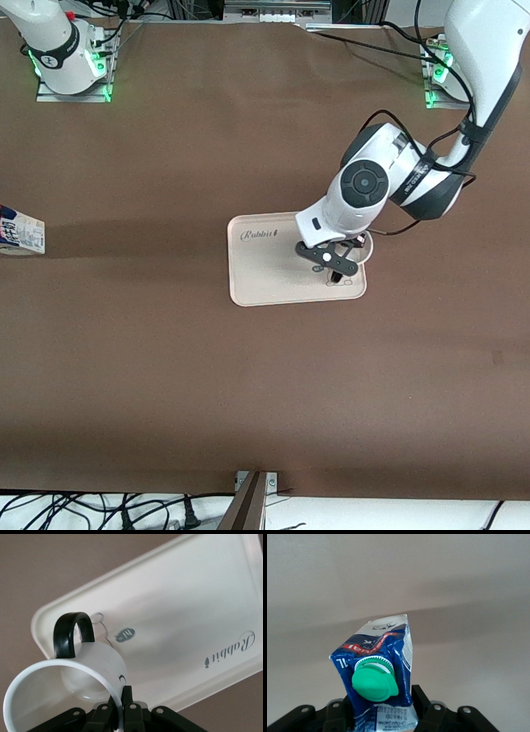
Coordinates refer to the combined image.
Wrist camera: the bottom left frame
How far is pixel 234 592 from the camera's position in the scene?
0.726 ft

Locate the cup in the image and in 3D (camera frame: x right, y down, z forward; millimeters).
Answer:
(82, 686), at (-59, 60, 185)

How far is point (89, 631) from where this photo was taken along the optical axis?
163mm

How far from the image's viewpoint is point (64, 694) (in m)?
0.171

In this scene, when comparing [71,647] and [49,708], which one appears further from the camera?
[49,708]

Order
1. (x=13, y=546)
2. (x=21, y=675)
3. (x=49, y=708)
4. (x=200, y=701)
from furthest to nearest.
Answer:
(x=200, y=701) > (x=13, y=546) > (x=49, y=708) > (x=21, y=675)

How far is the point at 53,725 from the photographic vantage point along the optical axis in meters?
0.097

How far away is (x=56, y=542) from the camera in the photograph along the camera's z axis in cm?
19.1

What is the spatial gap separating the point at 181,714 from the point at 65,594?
0.252m

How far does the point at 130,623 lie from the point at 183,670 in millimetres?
109

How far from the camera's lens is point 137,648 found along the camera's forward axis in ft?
0.741

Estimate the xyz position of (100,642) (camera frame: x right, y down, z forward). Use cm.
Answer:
(-3.4, 0.9, 16.8)

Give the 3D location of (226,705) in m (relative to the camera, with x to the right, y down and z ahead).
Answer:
(0.157, 0.118, 0.263)

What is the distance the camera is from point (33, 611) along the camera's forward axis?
0.677 feet

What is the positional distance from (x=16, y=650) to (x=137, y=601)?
0.580 ft

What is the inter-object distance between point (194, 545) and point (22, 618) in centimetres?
24.3

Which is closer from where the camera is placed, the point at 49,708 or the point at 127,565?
the point at 49,708

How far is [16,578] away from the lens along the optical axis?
0.196m
